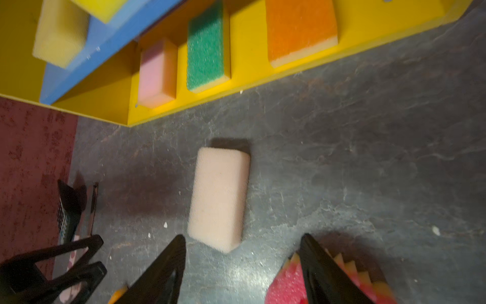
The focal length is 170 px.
Is the orange sponge at (301,22) beyond where the jaws end up after a 31 centimetres advance along their pointing direction?
A: Yes
B: No
B: No

Is the green sponge at (208,37) beyond where the jaws end up after a 10 centimetres advance along their pointing direction?
A: Yes
B: No
A: Yes

Is the pale sponge at (215,226) beyond where the jaws end up after a 6 centimetres advance along their pointing direction?
A: No
B: Yes
B: Yes

Is the orange sponge at (301,22) to your left, gripper-wise?
A: No
B: Yes
A: No

In image terms, is the green sponge at (208,37) left of the end effector?
A: No
B: Yes
B: Yes

If I wanted my jaws lined up with the pale sponge at (215,226), how far would I slide sideways?
A: right 2.7 centimetres
B: left 2.7 centimetres
B: left 2.7 centimetres

